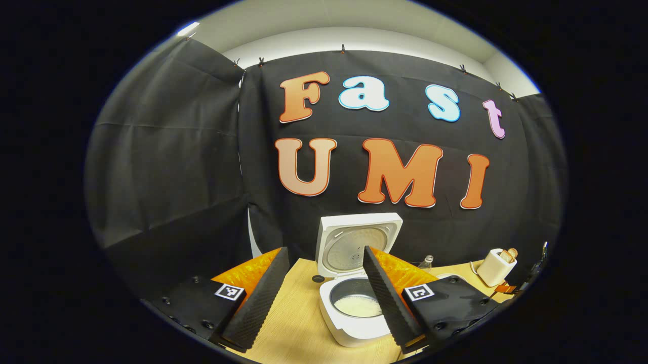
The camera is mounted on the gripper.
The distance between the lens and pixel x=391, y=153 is 63.0 centimetres.
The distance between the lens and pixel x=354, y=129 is 67.2 centimetres.
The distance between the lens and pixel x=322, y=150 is 72.7 centimetres.
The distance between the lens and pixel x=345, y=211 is 74.6 centimetres.
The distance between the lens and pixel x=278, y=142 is 80.2 centimetres.
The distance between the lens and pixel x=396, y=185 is 64.6 centimetres.
